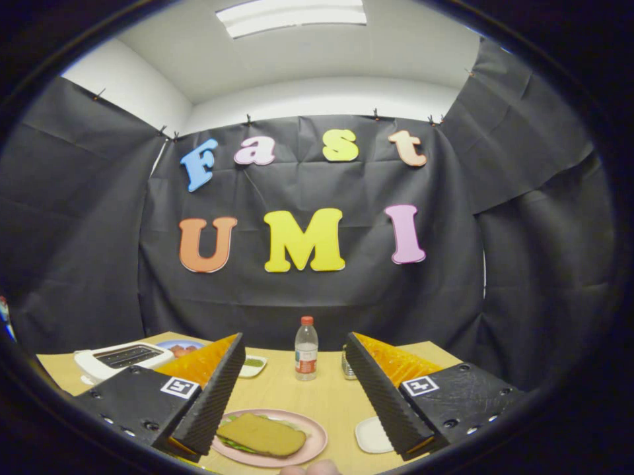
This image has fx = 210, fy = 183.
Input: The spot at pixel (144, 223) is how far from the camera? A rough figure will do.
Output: 85 cm or so.
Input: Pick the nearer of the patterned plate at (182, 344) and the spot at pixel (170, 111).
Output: The closer one is the patterned plate at (182, 344).
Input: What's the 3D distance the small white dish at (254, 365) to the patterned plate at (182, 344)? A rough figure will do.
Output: Around 33 cm, point to point.
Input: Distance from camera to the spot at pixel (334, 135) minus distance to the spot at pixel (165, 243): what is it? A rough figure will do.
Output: 20 cm, approximately.
